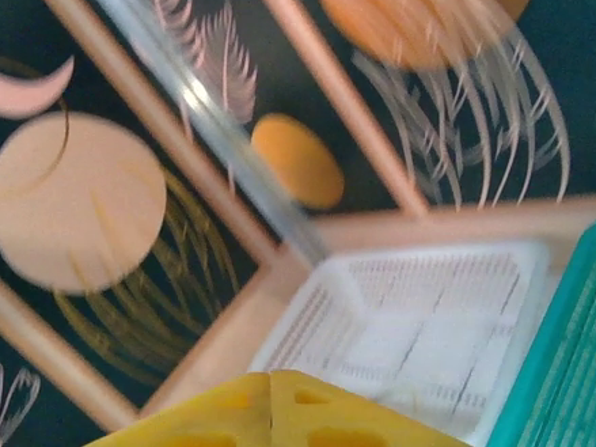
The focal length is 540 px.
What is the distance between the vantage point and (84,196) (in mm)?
749

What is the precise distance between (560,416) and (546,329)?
0.240 ft

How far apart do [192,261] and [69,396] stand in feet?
0.860

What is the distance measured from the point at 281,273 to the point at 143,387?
0.304 meters

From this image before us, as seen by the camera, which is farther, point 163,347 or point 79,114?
point 163,347

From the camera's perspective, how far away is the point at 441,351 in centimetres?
69.4

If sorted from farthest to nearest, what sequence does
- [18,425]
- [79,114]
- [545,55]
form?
1. [79,114]
2. [18,425]
3. [545,55]

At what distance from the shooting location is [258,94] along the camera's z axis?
30.92 inches

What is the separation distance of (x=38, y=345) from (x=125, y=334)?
122 mm

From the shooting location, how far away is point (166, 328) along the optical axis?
2.689ft

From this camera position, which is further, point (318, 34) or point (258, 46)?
point (258, 46)

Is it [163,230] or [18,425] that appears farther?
[163,230]

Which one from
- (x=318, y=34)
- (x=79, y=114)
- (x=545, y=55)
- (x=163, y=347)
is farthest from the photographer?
(x=163, y=347)

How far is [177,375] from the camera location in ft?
2.713

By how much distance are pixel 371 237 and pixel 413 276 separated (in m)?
0.151

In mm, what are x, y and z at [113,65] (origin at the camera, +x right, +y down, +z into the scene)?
(-278, -237, 779)

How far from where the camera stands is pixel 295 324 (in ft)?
2.517

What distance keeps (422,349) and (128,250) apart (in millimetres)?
438

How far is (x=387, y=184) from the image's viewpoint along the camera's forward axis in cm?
76.5

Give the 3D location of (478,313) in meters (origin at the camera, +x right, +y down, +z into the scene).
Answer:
(0.229, 0.114, 0.707)

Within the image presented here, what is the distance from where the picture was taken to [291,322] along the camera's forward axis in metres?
0.763

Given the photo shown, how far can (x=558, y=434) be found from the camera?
1.560 feet

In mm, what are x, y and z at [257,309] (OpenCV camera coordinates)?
(-71, 146, 922)
